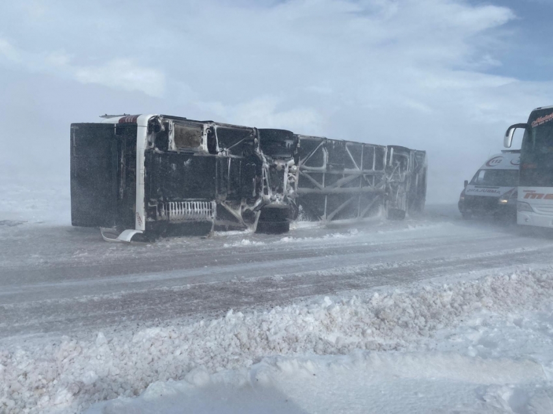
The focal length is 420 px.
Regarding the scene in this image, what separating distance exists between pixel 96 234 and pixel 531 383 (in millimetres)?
8466

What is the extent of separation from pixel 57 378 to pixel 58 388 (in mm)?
142

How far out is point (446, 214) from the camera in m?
17.5

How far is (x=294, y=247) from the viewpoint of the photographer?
8.66 m

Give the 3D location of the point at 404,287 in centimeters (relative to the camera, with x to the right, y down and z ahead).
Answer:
(176, 111, 582)

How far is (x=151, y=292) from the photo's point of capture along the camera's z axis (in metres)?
5.29

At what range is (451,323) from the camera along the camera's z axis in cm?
471

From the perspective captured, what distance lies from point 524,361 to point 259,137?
24.4 feet

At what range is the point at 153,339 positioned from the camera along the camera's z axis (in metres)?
3.70

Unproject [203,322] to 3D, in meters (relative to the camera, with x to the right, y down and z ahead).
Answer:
(-0.72, 1.14, 4.14)

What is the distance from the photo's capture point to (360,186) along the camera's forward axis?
41.5ft

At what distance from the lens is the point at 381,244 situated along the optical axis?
31.2 ft

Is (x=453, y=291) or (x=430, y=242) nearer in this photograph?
(x=453, y=291)

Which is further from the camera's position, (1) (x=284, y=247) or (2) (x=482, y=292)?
(1) (x=284, y=247)

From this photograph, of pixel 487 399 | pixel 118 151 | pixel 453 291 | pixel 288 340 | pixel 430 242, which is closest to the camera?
pixel 487 399

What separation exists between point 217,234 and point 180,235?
0.91 m

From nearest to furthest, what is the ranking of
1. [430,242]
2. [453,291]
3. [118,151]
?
[453,291], [118,151], [430,242]

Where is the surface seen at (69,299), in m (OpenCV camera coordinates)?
(-2.41, 1.08, 4.92)

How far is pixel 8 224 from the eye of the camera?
10.4 meters

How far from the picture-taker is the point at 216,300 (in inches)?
198

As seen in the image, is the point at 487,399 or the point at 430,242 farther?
the point at 430,242

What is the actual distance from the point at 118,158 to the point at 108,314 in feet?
15.1

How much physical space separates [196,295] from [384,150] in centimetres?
976
